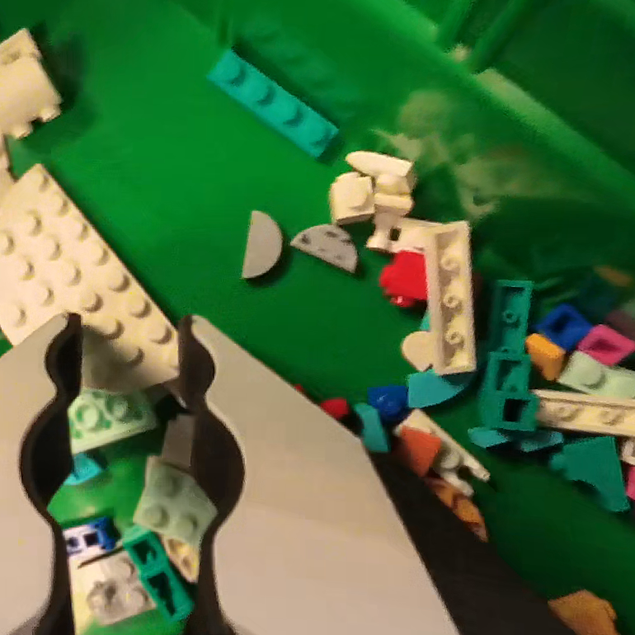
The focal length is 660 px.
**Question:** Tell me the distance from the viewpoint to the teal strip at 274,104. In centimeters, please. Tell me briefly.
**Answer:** Looks like 16.1 cm.

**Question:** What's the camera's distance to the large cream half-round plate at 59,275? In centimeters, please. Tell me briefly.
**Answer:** Approximately 14.7 cm.

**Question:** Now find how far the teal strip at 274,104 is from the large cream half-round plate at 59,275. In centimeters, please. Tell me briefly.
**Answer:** About 6.3 cm.

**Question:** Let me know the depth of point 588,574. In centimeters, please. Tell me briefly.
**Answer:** Close to 16.7 cm.

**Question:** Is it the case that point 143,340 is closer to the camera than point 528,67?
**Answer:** No.

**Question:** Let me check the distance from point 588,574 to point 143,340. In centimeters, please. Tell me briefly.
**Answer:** About 11.4 cm, straight-line.

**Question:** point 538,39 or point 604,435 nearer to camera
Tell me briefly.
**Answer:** Point 538,39 is nearer.

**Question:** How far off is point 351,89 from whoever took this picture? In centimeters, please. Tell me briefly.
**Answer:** About 14.4 cm from the camera.

